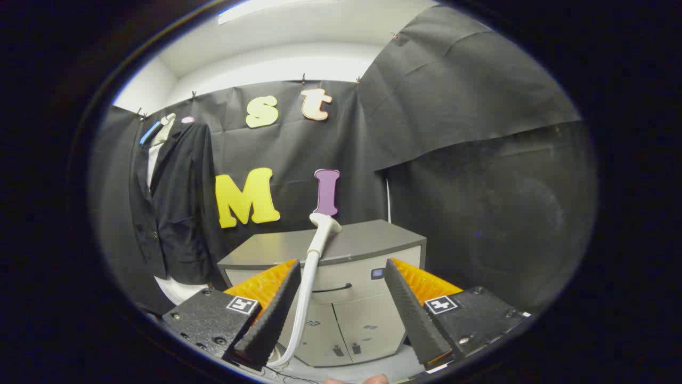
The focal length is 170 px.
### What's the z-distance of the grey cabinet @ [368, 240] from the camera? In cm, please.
That's 47.9 cm.

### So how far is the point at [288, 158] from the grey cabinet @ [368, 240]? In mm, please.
My estimate is 679 mm.

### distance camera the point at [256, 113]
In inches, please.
32.6 in or so.

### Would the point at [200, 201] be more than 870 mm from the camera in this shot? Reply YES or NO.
NO

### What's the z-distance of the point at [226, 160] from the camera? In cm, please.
The camera is 77.5 cm from the point at [226, 160].

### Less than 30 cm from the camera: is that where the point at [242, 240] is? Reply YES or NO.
NO

